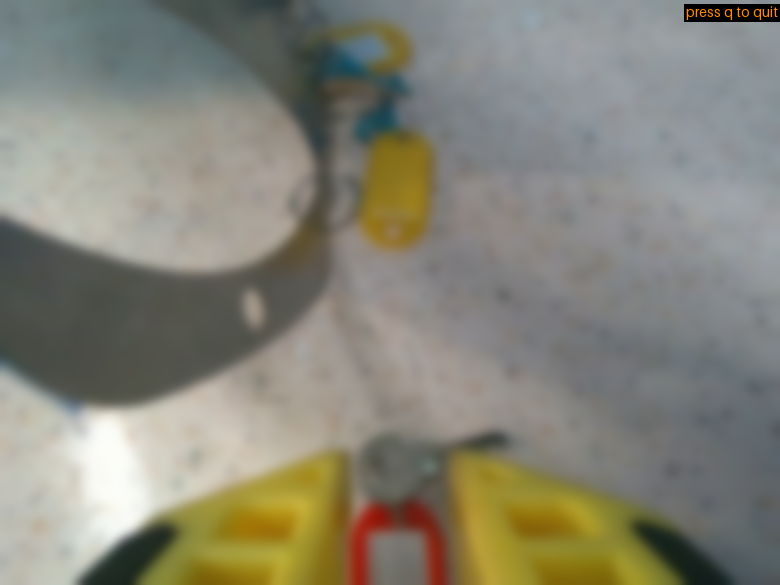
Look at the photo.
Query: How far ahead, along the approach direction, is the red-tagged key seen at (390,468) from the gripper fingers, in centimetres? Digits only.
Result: 2.0
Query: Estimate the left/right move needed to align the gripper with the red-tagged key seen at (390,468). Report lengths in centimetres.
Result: 0.2 left
